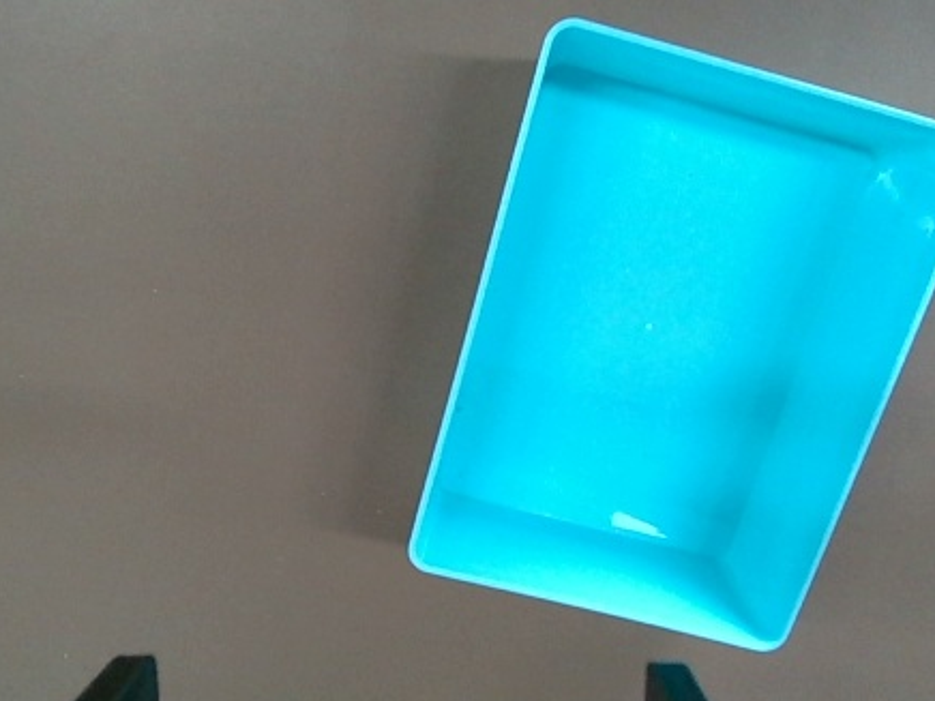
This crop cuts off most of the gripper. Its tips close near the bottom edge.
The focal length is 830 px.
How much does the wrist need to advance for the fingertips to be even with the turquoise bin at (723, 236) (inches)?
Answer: 15.3 in
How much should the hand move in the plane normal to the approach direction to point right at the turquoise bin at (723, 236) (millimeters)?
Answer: 183 mm to the right and 108 mm up
